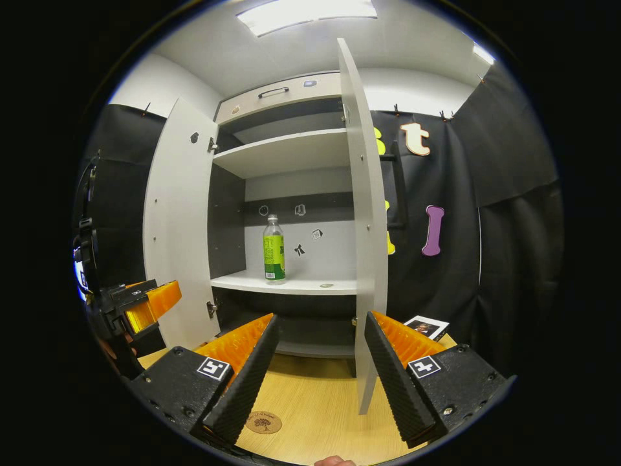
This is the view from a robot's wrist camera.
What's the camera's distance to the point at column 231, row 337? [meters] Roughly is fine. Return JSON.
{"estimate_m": 0.10}
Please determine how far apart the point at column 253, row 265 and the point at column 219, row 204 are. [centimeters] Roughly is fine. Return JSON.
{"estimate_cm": 34}
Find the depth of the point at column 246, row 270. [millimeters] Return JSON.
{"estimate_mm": 811}
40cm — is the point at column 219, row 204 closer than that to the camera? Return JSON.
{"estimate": false}
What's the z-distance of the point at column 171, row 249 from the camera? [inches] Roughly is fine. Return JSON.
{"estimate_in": 17}
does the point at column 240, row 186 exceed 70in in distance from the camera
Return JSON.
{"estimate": false}
